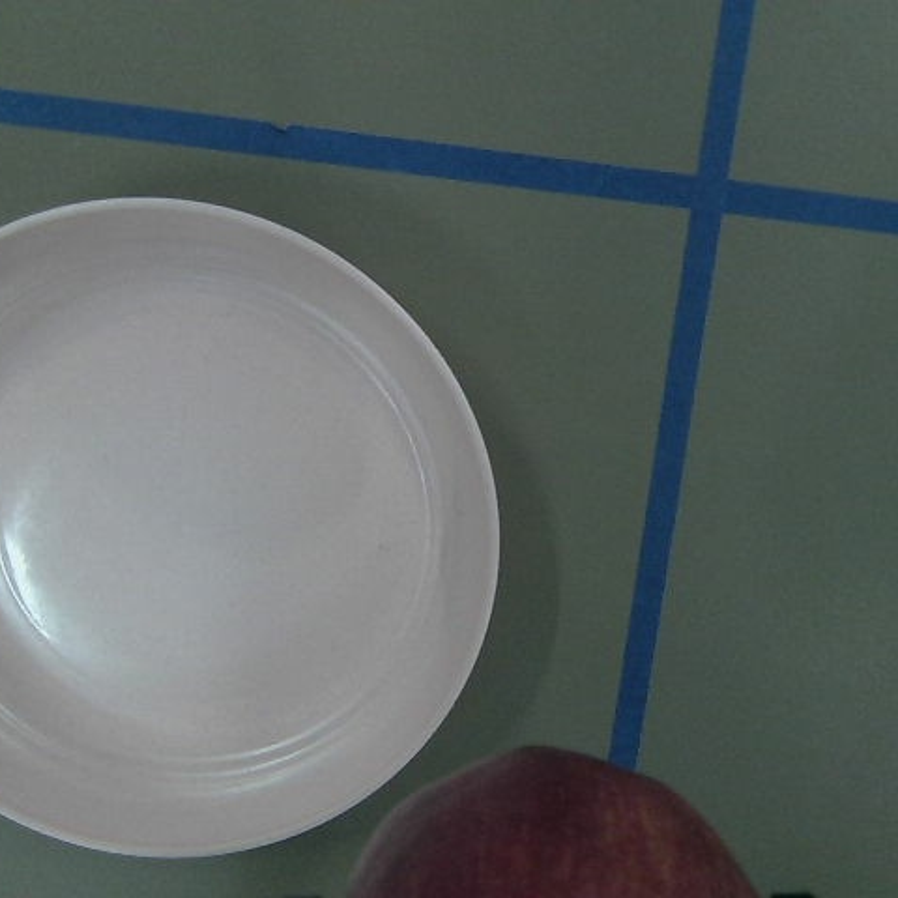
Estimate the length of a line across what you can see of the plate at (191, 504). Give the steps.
Actual size ~ 20.9 cm
Opposite edges: (189, 202), (189, 855)
Size in pixels = 855 - 202 = 653 px
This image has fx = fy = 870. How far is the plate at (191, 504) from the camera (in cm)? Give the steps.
Distance = focal length * actual size / size in pixels = 870 * 20.9 / 653 = 27.8 cm
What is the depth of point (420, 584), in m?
0.290
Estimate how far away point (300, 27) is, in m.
0.276
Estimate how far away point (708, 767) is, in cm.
31.2
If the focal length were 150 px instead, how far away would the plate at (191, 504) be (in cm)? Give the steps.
Distance = focal length * actual size / size in pixels = 150 * 20.9 / 653 = 4.8 cm
